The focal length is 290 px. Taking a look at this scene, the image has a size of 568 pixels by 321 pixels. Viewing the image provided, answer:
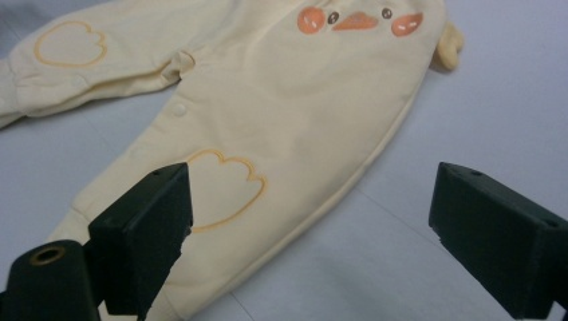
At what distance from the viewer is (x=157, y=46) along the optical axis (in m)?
0.261

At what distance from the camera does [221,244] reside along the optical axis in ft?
0.507

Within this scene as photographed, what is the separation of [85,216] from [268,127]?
0.128m

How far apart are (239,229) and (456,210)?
0.354 feet

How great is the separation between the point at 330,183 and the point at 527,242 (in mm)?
115

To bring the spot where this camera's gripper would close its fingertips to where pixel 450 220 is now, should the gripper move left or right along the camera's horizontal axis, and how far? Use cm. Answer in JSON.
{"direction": "right", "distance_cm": 4.1}

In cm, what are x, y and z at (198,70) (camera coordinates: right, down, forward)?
(-6.6, -7.0, 22.8)

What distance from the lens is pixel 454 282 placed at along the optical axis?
0.477 feet

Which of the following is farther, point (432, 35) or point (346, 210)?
point (432, 35)

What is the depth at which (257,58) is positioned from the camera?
0.249 metres

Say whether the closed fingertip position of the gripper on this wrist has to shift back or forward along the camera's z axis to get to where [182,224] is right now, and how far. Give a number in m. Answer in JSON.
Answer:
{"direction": "back", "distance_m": 0.024}

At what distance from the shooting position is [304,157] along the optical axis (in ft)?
0.626

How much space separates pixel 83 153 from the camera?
214 mm

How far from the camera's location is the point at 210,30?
0.268 m

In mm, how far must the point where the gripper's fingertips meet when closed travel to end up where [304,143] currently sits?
88

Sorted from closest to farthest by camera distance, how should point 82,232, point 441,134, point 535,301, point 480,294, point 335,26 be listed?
point 535,301 → point 480,294 → point 82,232 → point 441,134 → point 335,26

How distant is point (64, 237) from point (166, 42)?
0.181 m

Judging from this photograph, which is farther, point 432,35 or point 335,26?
point 335,26

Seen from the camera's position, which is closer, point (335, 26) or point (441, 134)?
point (441, 134)

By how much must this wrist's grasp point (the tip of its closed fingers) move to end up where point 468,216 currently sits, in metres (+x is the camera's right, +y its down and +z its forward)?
(0.042, 0.009, -0.033)

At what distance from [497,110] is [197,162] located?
0.214 meters

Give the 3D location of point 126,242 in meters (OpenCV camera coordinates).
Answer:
(-0.034, 0.018, 0.062)

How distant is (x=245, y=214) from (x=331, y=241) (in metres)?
0.050

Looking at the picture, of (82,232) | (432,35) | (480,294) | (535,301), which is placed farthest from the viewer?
(432,35)

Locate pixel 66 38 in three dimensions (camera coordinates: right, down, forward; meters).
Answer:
(-0.201, -0.113, 0.268)

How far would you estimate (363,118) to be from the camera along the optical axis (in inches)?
7.85

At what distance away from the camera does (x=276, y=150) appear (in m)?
0.198
